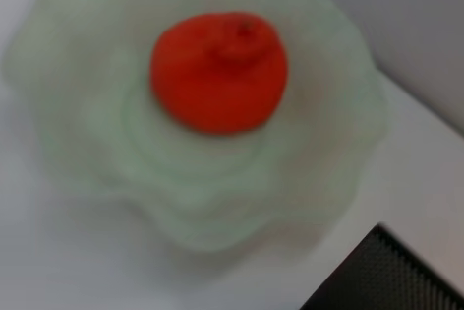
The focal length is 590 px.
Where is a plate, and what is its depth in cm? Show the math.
Position in the image: (48, 8)
Endpoints: (32, 6), (362, 174)
Size in the image = √((362 − 32)² + (174 − 6)²) = 370 px
Real size ≈ 22.0 cm
Depth = focal length × real size ÷ size in the image = 590 × 22.0 ÷ 370 = 35.1 cm
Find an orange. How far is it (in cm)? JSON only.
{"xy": [219, 72], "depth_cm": 34.7}
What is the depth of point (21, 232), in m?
0.322
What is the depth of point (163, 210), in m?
0.343
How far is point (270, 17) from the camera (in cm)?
40.3
